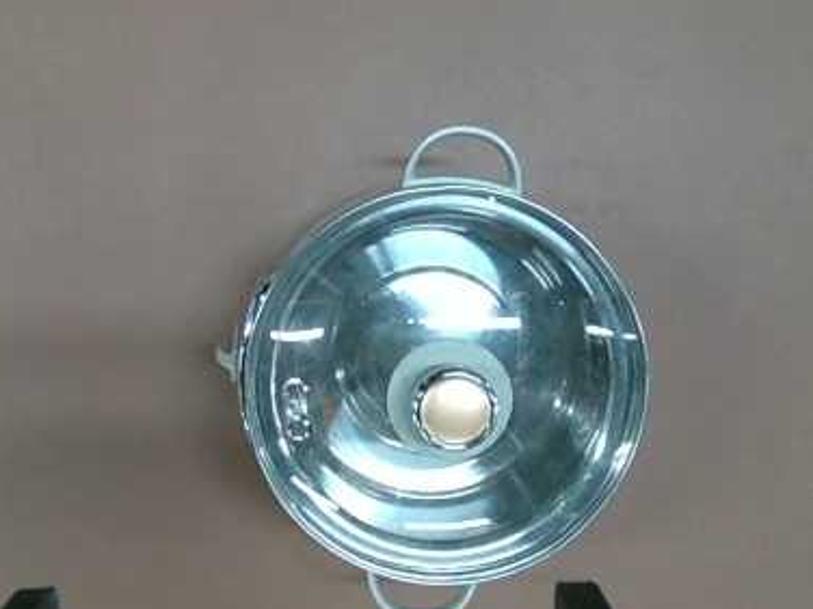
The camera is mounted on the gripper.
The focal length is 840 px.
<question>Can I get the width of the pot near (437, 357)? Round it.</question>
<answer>0.24 m</answer>
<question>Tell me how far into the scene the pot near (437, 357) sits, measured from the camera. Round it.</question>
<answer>0.46 m</answer>
